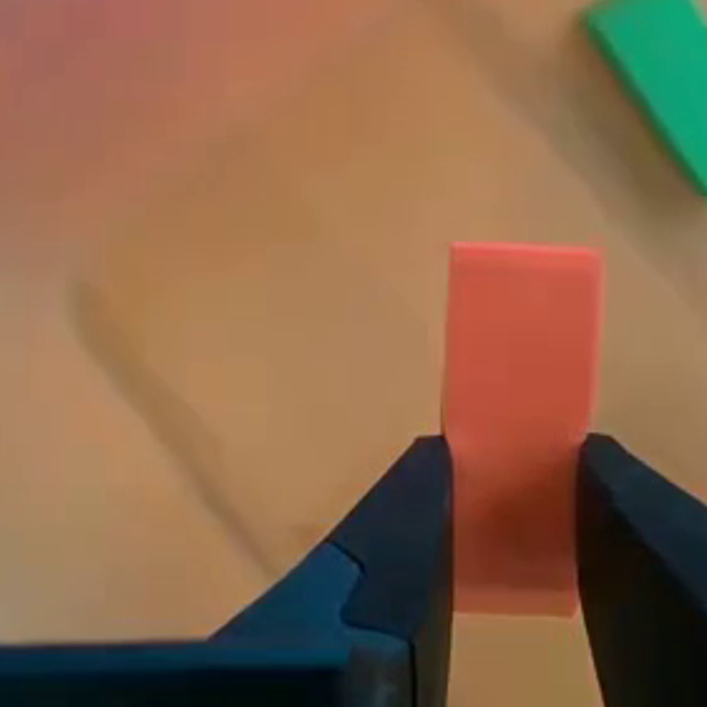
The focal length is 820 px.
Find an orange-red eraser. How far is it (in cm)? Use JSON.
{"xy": [524, 290], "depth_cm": 9.7}
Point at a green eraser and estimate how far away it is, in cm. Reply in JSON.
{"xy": [655, 33], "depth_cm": 16.1}
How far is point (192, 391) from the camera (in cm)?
16.5
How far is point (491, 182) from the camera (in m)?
0.168
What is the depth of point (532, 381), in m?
0.098
